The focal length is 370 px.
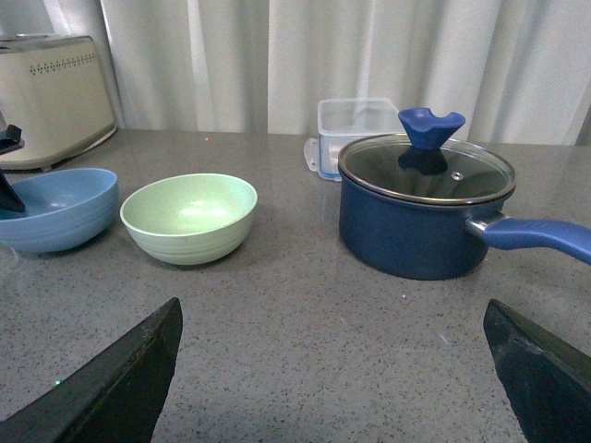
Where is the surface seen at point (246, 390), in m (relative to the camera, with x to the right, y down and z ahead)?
(-0.034, 0.113, 0.251)

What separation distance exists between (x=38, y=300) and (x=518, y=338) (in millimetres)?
376

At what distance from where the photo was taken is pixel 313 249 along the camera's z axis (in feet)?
1.298

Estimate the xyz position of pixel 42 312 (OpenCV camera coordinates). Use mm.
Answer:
(-218, 75, 314)

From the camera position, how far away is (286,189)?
0.525 meters

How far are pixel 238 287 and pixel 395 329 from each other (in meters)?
0.144

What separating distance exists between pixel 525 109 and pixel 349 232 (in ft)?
1.730

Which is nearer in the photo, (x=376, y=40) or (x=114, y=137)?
(x=376, y=40)

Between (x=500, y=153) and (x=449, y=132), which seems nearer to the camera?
(x=449, y=132)

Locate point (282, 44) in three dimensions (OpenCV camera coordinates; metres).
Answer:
(-0.025, -0.329, 0.663)

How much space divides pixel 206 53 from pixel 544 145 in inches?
26.03

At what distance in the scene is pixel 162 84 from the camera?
2.401ft

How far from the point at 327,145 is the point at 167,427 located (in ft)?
1.360

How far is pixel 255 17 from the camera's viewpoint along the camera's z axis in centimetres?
66.6

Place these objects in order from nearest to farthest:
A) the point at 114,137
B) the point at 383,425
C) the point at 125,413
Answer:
the point at 125,413, the point at 383,425, the point at 114,137

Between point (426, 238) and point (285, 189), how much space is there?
249 millimetres

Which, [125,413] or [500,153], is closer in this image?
[125,413]

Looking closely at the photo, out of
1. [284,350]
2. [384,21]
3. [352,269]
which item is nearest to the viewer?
[284,350]

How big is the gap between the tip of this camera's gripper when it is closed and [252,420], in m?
0.171

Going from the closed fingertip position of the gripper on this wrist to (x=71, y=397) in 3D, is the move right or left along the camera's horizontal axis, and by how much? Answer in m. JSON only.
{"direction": "left", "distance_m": 0.047}

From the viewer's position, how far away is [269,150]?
2.174 feet

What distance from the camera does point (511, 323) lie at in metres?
0.089

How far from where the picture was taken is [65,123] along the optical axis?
60.1 cm

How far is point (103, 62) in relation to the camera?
700 mm

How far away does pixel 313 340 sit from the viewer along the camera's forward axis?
11.35 inches

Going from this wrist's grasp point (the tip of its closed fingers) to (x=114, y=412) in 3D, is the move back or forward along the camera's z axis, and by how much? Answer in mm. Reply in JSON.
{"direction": "back", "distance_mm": 31}

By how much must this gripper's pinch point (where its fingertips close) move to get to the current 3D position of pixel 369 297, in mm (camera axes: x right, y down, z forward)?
(59, 42, 230)
